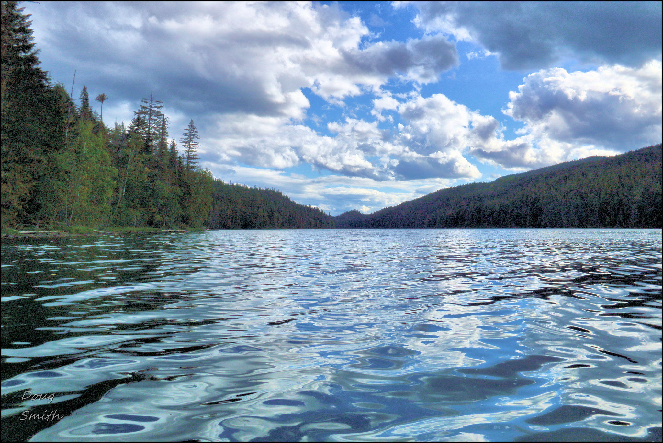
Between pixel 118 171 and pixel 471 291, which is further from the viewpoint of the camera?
pixel 118 171

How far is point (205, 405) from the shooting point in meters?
3.60

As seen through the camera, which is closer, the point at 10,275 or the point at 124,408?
the point at 124,408

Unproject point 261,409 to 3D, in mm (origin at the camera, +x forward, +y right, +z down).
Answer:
(3537, -743, 1985)

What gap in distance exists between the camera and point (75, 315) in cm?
711

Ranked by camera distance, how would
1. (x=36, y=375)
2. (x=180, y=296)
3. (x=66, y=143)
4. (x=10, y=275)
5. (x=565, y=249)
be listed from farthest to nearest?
1. (x=66, y=143)
2. (x=565, y=249)
3. (x=10, y=275)
4. (x=180, y=296)
5. (x=36, y=375)

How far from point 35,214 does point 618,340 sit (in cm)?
5517

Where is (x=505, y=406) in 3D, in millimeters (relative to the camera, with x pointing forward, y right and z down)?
(3652, 1900, 2018)

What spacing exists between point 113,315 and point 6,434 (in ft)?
15.3

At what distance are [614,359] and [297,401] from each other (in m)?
4.80

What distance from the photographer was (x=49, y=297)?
348 inches

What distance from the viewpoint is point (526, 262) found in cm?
1845

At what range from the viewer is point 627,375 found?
14.6 ft

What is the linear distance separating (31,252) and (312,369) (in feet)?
77.4

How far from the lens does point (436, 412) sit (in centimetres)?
353

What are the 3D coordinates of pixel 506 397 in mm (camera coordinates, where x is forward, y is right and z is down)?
(3895, 2037, 2039)

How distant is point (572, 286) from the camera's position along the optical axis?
11.0 meters

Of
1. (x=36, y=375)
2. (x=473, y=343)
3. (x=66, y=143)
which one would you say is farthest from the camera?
(x=66, y=143)

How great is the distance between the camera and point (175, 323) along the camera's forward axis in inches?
265

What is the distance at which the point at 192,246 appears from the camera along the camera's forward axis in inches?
1238

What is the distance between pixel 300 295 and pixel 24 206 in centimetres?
4667

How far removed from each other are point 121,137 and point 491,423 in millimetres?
74538
